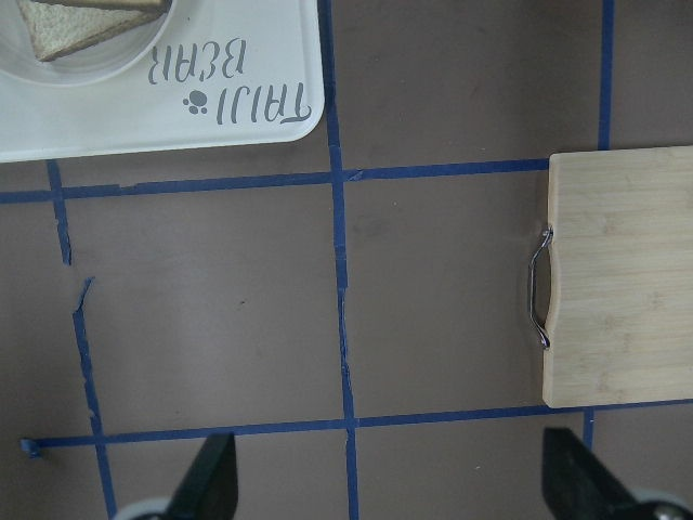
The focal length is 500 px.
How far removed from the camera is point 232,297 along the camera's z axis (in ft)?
1.510

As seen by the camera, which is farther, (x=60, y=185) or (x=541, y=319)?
(x=541, y=319)

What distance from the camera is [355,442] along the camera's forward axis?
0.495 m

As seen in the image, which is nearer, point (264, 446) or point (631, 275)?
point (631, 275)

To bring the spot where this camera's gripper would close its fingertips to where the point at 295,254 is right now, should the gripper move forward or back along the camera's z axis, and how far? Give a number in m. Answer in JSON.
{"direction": "forward", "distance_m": 0.295}

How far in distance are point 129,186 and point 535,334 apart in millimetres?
392

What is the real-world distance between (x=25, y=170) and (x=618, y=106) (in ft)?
1.689

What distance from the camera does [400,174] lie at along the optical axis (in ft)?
1.454

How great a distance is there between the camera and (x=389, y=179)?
0.444m

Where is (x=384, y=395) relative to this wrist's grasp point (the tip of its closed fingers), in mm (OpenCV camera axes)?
(23, 73, 326)

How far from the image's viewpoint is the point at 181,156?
0.434 m

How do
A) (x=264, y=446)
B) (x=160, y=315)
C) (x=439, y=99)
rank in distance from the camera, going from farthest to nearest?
(x=264, y=446), (x=160, y=315), (x=439, y=99)

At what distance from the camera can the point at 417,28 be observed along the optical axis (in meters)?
0.419

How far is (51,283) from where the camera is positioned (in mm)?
449

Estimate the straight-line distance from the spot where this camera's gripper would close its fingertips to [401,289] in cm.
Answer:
30.8

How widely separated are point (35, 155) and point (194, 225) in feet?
0.463

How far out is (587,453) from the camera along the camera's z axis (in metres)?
0.128

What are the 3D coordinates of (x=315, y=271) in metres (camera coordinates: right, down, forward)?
(-0.030, 0.010, 0.459)

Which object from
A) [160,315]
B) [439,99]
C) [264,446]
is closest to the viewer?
[439,99]

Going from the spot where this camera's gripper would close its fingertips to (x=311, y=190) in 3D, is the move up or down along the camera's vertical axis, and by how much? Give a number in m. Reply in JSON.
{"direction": "up", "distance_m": 0.119}

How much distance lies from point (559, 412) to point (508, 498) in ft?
0.348

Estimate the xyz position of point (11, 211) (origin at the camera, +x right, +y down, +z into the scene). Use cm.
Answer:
(-29.3, -4.2, 43.6)

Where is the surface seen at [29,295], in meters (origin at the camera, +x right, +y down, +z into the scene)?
(-0.286, 0.031, 0.450)

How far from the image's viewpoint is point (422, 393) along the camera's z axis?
0.487m

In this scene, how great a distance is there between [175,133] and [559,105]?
1.081 feet

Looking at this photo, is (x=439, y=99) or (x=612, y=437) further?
(x=612, y=437)

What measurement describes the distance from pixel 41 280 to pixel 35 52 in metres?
0.192
